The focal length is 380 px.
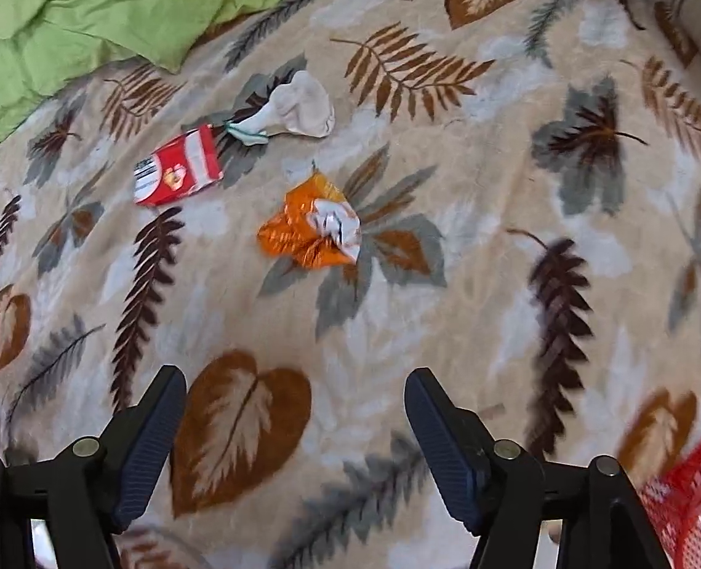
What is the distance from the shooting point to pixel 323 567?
25.3 centimetres

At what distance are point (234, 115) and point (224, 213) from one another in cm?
11.9

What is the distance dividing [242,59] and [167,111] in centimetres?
11.2

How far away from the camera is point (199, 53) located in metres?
0.40

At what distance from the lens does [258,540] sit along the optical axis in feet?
0.85

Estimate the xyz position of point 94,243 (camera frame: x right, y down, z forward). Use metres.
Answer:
(-0.283, -0.044, 0.350)

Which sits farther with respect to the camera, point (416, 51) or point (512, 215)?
point (416, 51)

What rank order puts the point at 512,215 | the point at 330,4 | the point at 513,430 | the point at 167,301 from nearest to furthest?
the point at 513,430 → the point at 512,215 → the point at 167,301 → the point at 330,4

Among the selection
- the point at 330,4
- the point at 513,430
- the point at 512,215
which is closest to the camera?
the point at 513,430

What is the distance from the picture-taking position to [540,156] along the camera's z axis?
0.30 m

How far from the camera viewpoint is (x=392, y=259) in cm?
30.4

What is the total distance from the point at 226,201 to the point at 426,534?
0.34 metres

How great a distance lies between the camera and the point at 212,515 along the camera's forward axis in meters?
0.27

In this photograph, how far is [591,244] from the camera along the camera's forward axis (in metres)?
0.27

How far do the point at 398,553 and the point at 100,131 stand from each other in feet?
1.93

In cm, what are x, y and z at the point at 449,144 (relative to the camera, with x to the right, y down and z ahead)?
(9.2, -12.4, 31.6)

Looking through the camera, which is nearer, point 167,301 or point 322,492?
point 322,492

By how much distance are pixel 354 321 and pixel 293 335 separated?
51 mm

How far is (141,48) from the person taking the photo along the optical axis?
35.1cm

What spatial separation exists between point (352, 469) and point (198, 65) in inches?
18.95

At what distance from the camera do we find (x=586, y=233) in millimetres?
277

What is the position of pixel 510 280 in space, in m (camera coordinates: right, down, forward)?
(0.127, -0.002, 0.280)
